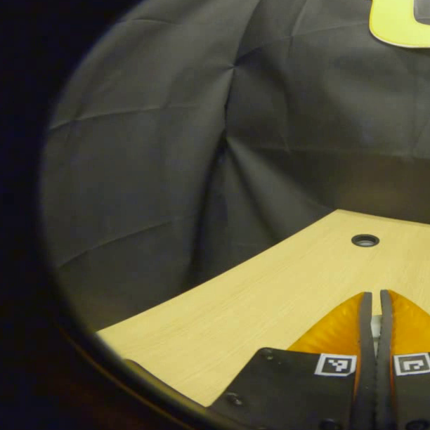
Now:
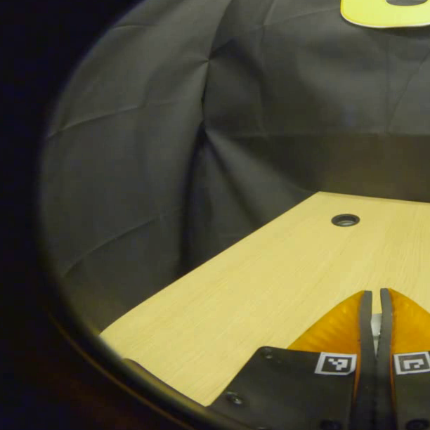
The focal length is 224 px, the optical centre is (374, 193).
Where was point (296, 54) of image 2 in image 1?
[324, 69]
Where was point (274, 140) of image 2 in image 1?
[297, 155]
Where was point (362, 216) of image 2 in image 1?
[382, 237]
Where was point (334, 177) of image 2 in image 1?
[355, 196]
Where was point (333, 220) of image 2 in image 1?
[353, 239]
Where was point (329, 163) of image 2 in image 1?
[351, 181]
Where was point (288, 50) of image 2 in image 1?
[316, 65]
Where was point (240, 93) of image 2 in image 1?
[265, 105]
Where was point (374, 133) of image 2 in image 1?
[398, 155]
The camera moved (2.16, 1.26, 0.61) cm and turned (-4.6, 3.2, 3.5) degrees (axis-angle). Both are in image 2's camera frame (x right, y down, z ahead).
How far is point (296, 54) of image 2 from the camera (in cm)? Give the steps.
Same point in image 1: (324, 69)
Lens distortion: too large to triangulate
Depth ~ 46.9 cm
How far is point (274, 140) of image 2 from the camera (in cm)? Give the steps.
Same point in image 1: (297, 155)
Lens distortion: too large to triangulate
Depth ~ 57.9 cm
